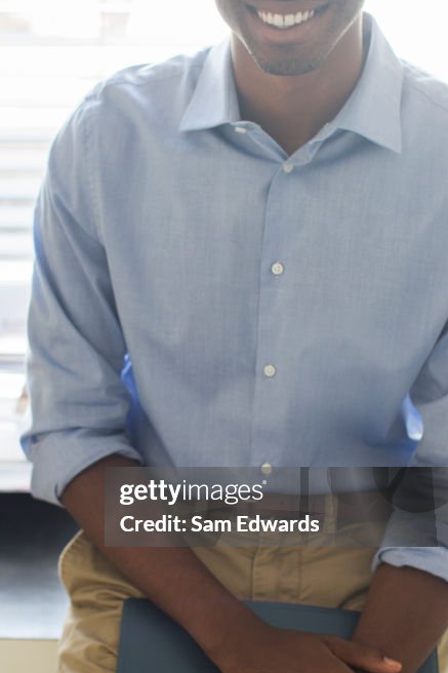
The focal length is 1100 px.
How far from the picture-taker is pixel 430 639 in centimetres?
109

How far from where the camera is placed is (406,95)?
3.80 feet

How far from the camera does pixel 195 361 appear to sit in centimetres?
117

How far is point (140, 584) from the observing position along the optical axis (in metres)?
1.13

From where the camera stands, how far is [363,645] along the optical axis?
42.0 inches

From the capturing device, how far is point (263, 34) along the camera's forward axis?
109 cm

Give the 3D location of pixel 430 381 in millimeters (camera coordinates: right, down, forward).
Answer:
(218, 47, 1177)

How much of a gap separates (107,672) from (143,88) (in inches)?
24.2

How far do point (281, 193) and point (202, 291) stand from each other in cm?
13

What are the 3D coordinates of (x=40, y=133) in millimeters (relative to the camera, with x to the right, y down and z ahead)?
(-281, -310, 1675)

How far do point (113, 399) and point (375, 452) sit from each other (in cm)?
30

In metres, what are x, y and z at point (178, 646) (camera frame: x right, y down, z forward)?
(-0.05, 0.31, 1.10)

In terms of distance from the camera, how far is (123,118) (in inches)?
46.0

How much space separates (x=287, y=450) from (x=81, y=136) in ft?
1.32

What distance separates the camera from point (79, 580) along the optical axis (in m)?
1.19

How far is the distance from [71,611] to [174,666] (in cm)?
16

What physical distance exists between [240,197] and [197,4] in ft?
1.93

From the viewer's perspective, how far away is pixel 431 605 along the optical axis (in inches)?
43.6
